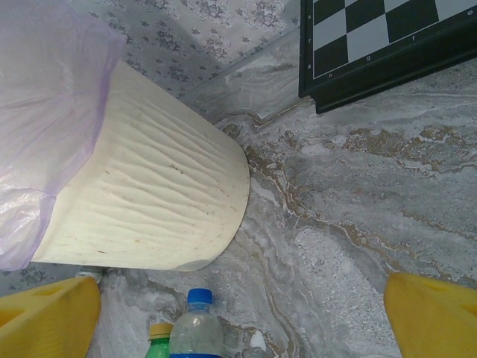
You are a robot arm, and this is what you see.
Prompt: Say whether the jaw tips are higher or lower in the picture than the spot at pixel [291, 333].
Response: higher

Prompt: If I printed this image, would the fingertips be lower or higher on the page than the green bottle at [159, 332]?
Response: higher

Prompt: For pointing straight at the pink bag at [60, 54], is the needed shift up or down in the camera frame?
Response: up

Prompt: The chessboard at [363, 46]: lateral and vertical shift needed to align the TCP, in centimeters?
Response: right by 12.5, up by 6.9

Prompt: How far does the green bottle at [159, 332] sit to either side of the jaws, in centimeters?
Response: left by 10.0

